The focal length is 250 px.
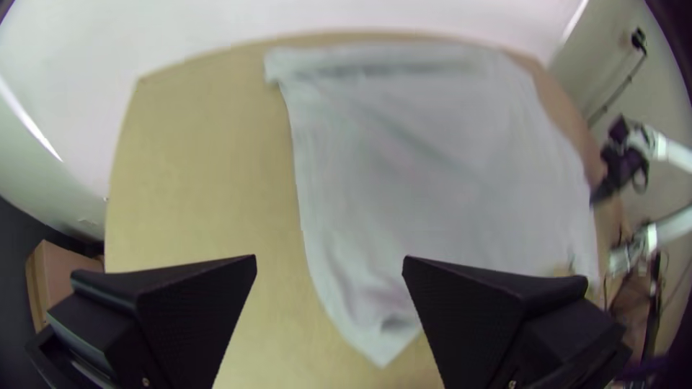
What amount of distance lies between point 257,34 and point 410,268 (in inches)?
19.79

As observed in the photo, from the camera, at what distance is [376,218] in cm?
27.9

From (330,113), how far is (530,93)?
547mm

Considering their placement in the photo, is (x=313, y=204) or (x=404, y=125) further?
(x=404, y=125)

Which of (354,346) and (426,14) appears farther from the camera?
(426,14)

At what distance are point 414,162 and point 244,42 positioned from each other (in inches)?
15.59

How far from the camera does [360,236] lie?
270 mm

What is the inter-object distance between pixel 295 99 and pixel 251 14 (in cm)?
23.1

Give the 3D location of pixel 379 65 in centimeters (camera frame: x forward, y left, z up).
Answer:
(39.1, -8.7, 23.3)

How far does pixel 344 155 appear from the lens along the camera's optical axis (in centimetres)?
30.9

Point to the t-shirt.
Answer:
[432,173]

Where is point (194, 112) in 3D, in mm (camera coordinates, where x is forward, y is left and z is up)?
(325, 207, 131)

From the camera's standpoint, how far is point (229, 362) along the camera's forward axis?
20.3 cm

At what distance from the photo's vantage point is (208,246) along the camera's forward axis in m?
0.252

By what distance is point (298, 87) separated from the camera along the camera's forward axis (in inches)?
13.87

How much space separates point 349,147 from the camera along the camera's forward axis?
0.313m

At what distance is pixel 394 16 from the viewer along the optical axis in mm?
439

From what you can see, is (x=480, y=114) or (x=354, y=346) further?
(x=480, y=114)
